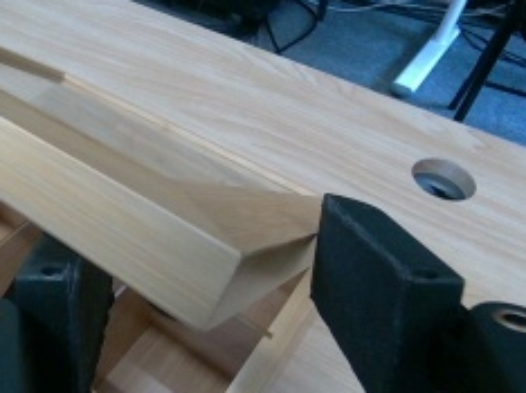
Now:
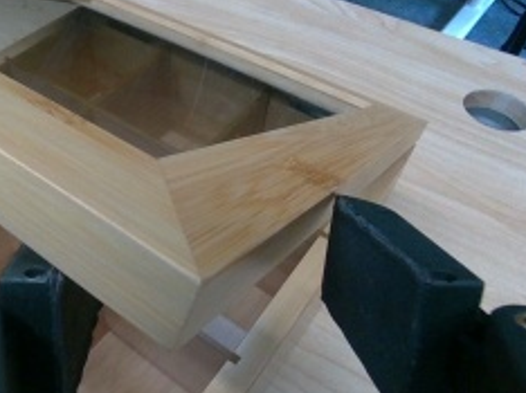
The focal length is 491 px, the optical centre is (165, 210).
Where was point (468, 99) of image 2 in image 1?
[417, 166]
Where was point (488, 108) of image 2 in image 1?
[436, 174]
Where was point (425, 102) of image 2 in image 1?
[377, 171]
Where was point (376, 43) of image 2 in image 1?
[333, 110]
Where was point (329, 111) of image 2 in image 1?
hidden
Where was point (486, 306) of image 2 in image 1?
hidden
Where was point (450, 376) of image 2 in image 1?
on the gripper
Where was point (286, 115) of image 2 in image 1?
hidden
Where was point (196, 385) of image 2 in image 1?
out of view
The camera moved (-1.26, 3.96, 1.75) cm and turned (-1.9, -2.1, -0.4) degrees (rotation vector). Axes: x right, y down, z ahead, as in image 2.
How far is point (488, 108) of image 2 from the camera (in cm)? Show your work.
Same point in image 1: (436, 174)
Lens distortion: small
Corrected for the turn = (436, 174) rotated by (1.9, 2.1, 0.4) degrees = (461, 159)
Disparity in y = 159 − 108 = 51 px
Pixels from centre = 159 − 210 = -51 px
Depth = (focal length × move down − pixels from centre × move ahead) ÷ disparity = (491 × 3.96 − (-51) × 1.75) ÷ 51 = (1944.36 − (-89.25)) ÷ 51 = 2033.61 ÷ 51 = 39.9 cm
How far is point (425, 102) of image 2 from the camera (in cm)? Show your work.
Same point in image 1: (377, 171)
Lens distortion: small
Corrected for the turn = (377, 171) rotated by (1.9, 2.1, 0.4) degrees = (400, 155)
Disparity in y = 155 − 102 = 53 px
Pixels from centre = 155 − 210 = -55 px
Depth = (focal length × move down − pixels from centre × move ahead) ÷ disparity = (491 × 3.96 − (-55) × 1.75) ÷ 53 = (1944.36 − (-96.25)) ÷ 53 = 2040.61 ÷ 53 = 38.5 cm
